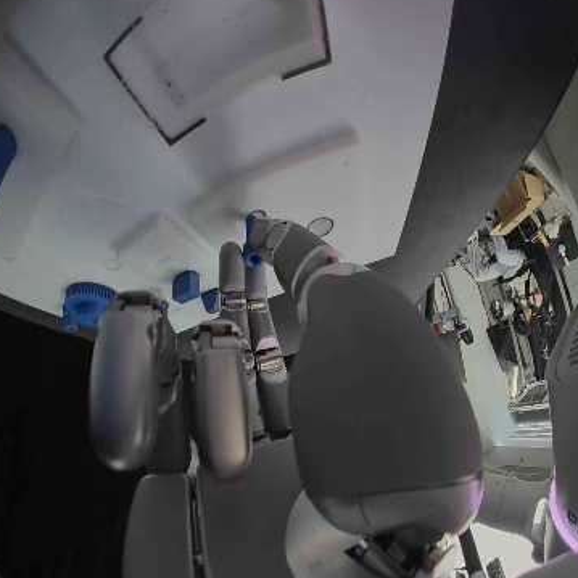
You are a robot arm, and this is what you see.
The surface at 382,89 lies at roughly 9 centimetres from the camera.
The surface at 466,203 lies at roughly 18 centimetres from the camera.
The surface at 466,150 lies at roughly 12 centimetres from the camera.
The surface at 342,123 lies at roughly 10 centimetres from the camera.
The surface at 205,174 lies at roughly 11 centimetres from the camera.
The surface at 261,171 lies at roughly 11 centimetres from the camera.
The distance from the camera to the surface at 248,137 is 10 centimetres.
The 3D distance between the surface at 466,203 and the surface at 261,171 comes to 22 centimetres.
